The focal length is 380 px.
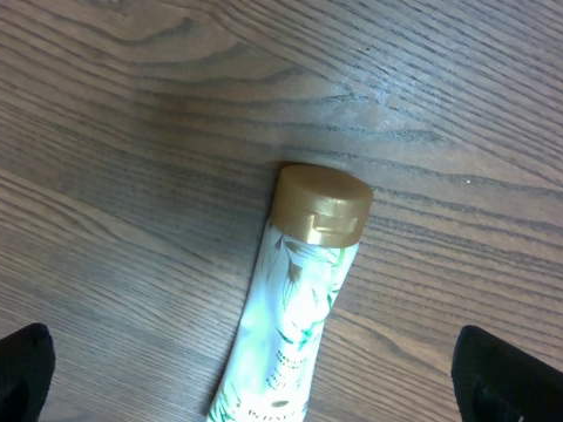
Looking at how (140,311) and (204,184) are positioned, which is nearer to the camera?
(204,184)

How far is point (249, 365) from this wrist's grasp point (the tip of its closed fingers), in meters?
0.14

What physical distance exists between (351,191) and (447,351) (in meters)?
0.14

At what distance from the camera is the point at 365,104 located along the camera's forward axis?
0.21m

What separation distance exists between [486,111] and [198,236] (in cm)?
17.5

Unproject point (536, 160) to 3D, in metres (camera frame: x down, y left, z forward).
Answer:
(-0.028, -0.140, 0.222)

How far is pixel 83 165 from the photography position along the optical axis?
216 mm

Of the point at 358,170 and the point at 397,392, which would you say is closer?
the point at 358,170

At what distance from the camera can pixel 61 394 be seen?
268mm

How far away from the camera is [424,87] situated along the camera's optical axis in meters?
0.21

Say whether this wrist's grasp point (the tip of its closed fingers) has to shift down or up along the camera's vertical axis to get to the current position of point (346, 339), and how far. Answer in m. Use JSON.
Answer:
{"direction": "down", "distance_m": 0.051}

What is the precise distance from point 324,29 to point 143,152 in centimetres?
11.9

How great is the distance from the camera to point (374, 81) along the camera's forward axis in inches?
8.15

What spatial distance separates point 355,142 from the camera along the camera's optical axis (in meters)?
0.22

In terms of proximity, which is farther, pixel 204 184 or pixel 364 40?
pixel 204 184

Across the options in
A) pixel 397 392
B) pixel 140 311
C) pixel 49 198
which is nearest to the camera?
pixel 49 198

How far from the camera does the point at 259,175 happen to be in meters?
0.22

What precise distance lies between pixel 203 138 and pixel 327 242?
0.09 metres

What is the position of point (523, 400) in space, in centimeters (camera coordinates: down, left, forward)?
(3.5, -4.5, 7.4)

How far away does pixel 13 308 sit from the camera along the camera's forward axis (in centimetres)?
24.5

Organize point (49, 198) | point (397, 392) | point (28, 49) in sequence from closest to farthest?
point (28, 49), point (49, 198), point (397, 392)

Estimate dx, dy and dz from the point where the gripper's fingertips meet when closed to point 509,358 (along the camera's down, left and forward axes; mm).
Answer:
(-5, -54, -16)

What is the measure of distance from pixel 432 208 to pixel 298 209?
9.4 cm

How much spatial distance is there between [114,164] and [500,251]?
235mm

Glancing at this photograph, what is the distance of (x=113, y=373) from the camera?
0.861ft

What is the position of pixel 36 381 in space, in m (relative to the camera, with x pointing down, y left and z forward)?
(0.039, 0.056, 0.081)

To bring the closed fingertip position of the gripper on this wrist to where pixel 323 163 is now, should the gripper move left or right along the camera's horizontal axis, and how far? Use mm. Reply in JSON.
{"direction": "right", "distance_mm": 33}
